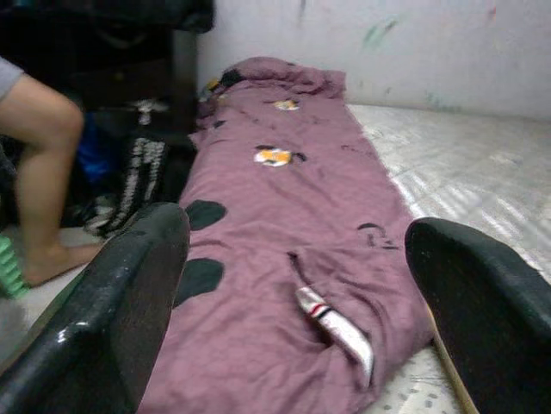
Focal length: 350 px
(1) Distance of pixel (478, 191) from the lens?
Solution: 80.3 centimetres
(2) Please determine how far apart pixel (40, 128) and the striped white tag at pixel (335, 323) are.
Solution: 82.6 centimetres
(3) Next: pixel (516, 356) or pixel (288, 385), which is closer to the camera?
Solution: Pixel (516, 356)
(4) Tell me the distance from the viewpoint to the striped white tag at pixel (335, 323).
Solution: 33.2 centimetres
